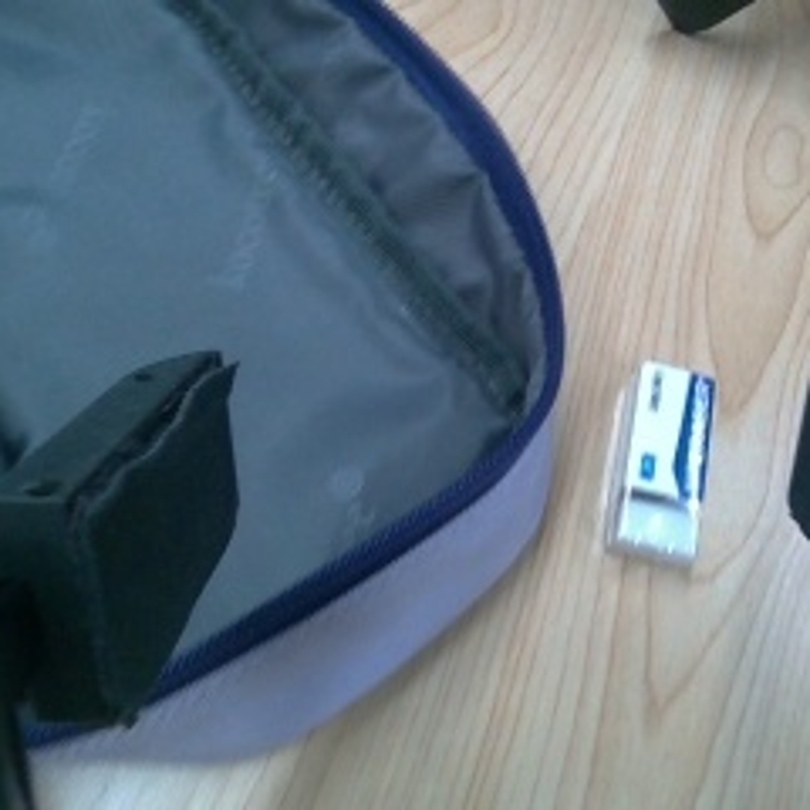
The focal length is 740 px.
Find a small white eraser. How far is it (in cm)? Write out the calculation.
Position in the image: (666, 413)
Edge pixels: (648, 554), (671, 369)
Size in the image = sqrt((671 - 648)^2 + (554 - 369)^2) = 186 px
Actual size: about 4.2 cm
Distance = focal length * actual size / size in the image = 740 * 4.2 / 186 = 16.7 cm
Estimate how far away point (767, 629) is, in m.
0.156
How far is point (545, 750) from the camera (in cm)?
14.2
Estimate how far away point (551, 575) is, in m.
0.156
